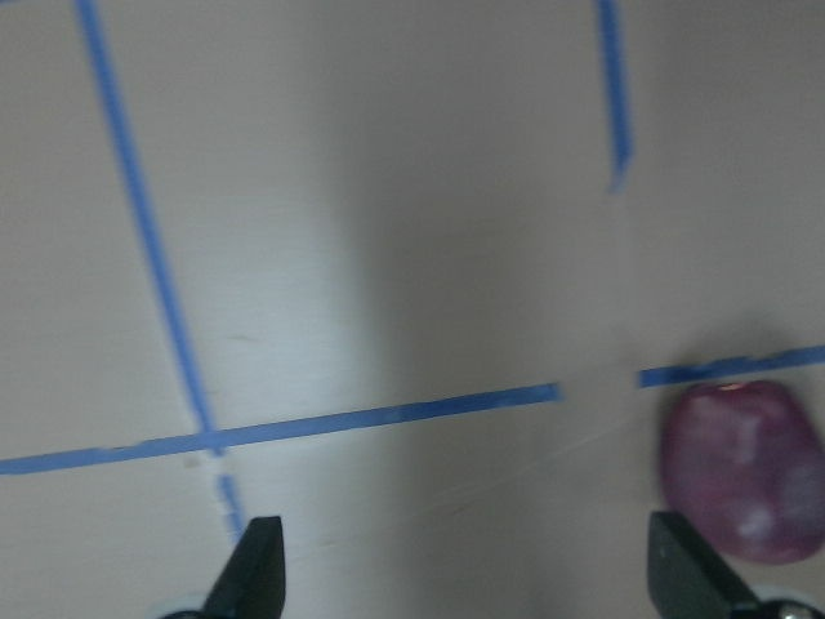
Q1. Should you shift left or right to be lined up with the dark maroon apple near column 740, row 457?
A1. right

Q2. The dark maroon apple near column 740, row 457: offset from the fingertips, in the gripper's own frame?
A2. right by 6.0 in / down by 1.3 in / forward by 5.7 in

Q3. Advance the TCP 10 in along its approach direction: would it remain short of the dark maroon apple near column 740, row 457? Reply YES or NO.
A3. NO

